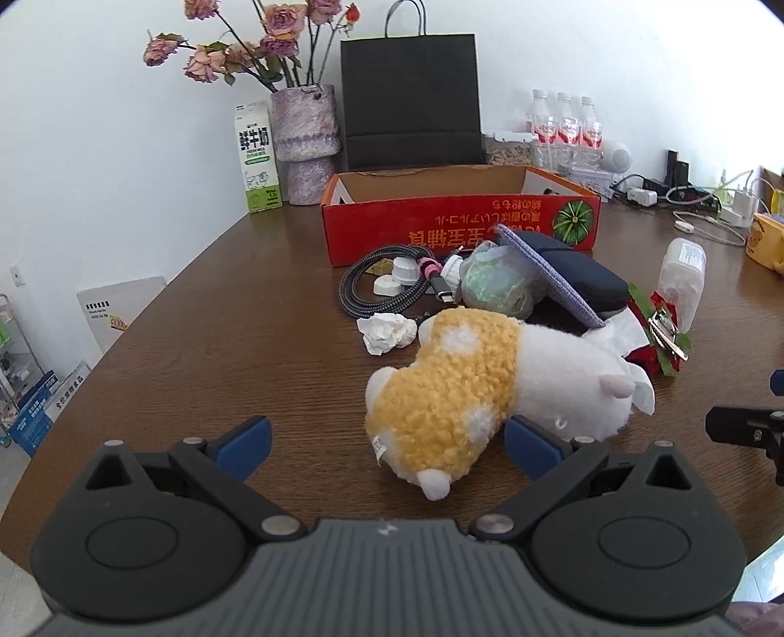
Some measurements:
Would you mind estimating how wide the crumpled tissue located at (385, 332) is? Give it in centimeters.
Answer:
about 2.6 cm
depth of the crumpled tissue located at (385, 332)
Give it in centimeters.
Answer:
about 25.3 cm
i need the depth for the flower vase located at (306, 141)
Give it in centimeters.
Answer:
about 60.3 cm
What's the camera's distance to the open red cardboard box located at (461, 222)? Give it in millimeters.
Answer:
about 376 mm
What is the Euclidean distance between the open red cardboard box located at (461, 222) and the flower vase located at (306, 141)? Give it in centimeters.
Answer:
about 39.7 cm
